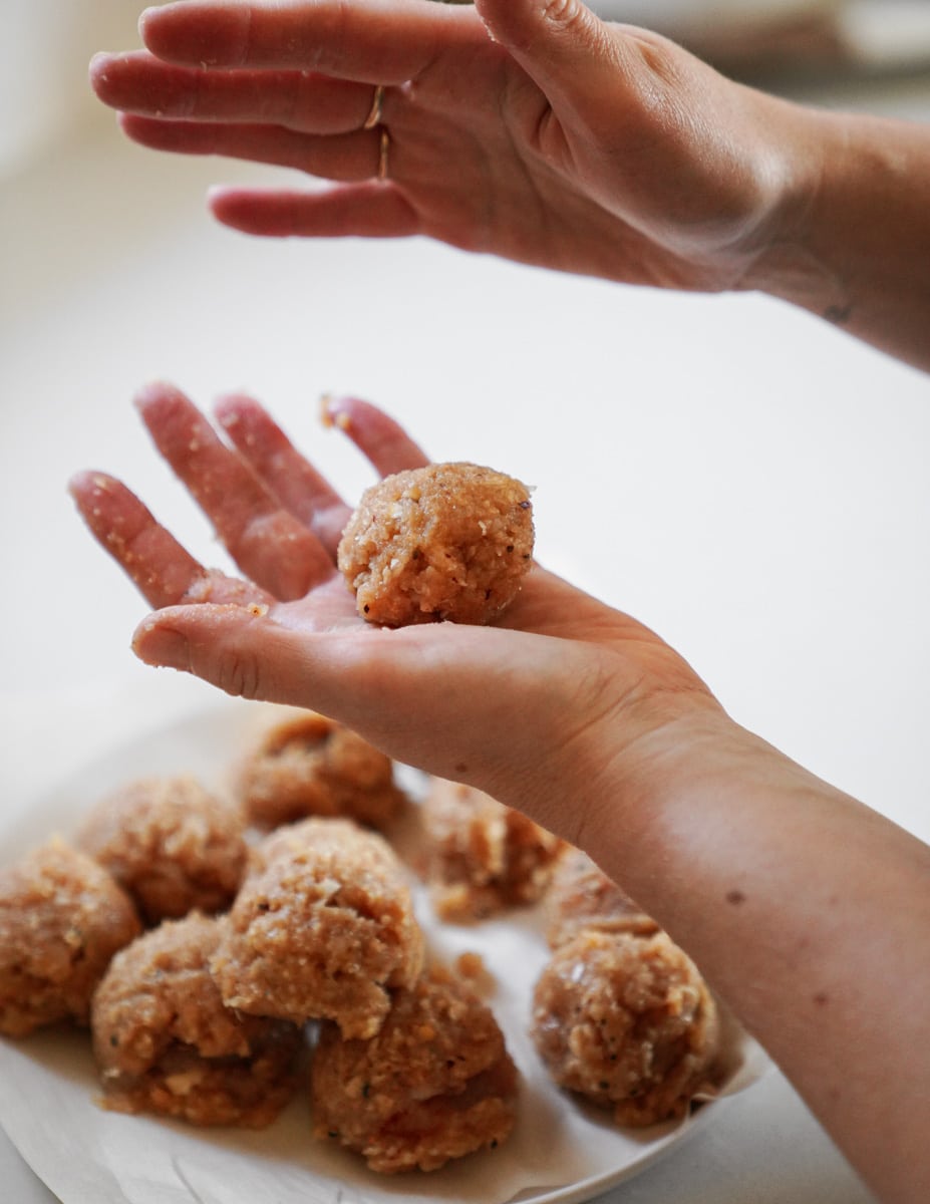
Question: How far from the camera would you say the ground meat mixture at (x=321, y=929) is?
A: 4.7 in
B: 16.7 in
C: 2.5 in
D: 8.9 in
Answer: B

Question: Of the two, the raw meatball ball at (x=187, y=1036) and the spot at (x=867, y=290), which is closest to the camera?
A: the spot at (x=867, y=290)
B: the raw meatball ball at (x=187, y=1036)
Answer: B

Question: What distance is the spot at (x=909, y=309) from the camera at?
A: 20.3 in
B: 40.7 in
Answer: A

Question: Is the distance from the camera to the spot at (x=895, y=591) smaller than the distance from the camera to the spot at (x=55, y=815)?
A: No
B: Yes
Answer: A

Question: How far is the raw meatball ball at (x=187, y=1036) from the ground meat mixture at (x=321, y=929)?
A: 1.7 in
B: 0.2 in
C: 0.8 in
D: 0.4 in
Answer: A

